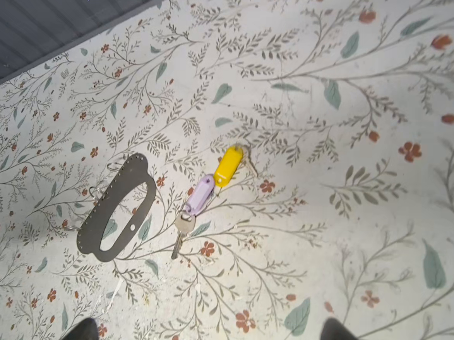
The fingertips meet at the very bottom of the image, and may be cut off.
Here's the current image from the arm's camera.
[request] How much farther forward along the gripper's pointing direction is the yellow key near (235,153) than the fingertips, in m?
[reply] 0.219 m
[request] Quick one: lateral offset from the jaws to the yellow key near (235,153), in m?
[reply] right by 0.024 m
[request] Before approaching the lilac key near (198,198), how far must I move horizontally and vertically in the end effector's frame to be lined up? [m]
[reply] left by 0.018 m, down by 0.058 m
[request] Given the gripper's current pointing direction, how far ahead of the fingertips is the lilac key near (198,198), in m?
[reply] 0.202 m
